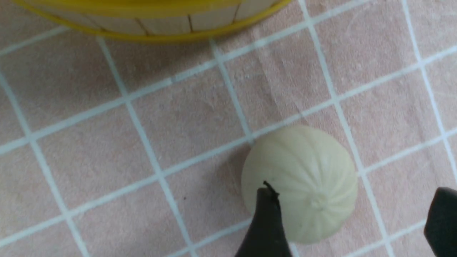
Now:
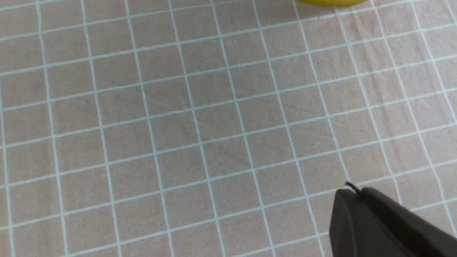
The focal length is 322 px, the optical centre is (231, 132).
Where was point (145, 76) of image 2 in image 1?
out of view
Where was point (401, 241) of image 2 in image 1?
on the gripper
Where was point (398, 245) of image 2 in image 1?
on the gripper
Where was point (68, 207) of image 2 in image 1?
out of view
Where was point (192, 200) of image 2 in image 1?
out of view
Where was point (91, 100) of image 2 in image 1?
out of view
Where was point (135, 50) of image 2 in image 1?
out of view
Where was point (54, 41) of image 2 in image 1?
out of view
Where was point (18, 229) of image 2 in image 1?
out of view
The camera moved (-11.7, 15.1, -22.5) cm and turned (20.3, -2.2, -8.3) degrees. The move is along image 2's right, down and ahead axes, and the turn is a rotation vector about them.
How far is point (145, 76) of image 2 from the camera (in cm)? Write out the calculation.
Same point in image 1: out of view, so can't triangulate
Depth ≈ 36.3 cm
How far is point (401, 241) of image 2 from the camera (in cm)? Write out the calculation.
Same point in image 1: it moves with the camera, so can't triangulate
Depth ≈ 8.7 cm
